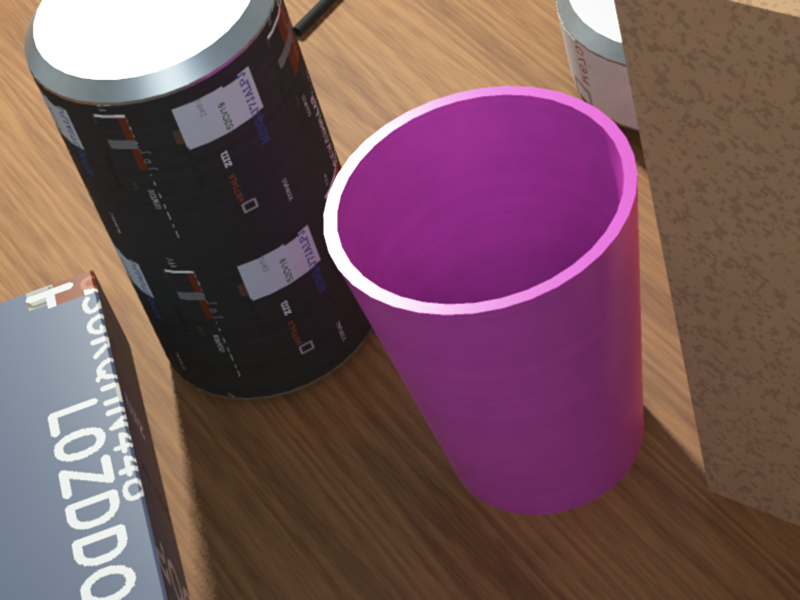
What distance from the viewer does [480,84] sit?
64.0 centimetres

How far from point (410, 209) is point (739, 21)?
0.474 ft

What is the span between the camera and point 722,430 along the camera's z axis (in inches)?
19.27

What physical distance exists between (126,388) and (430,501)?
9.1 centimetres

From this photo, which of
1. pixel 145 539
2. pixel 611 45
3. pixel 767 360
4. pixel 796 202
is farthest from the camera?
pixel 611 45

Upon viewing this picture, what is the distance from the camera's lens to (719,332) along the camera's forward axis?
18.11 inches

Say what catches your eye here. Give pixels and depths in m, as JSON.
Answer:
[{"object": "cup", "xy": [497, 232], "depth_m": 0.523}]

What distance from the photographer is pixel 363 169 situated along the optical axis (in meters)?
0.492

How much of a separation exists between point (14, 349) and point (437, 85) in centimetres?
16.9

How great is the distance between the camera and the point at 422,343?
464mm

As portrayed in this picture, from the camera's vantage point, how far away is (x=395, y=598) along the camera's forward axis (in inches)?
20.22

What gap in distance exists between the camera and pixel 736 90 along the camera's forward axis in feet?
1.299

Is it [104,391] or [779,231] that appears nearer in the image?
[779,231]

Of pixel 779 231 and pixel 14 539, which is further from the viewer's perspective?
pixel 14 539

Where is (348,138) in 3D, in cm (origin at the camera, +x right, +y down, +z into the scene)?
(-1.6, -5.1, 63.7)

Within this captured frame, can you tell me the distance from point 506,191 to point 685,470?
0.086 meters

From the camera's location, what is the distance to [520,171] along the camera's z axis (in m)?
0.510

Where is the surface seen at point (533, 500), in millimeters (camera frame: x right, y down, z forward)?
(34, 51, 515)
